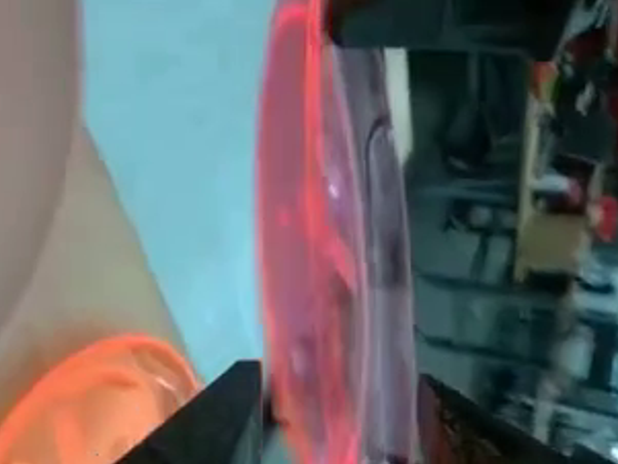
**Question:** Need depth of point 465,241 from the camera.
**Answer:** 4.06 m.

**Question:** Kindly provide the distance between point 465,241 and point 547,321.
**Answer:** 0.65 m.

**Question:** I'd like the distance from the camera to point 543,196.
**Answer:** 3.53 m.

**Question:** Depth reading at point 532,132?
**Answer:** 3.09 m.

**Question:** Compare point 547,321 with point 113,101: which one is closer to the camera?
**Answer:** Point 113,101.

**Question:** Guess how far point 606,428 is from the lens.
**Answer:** 3.79 m.

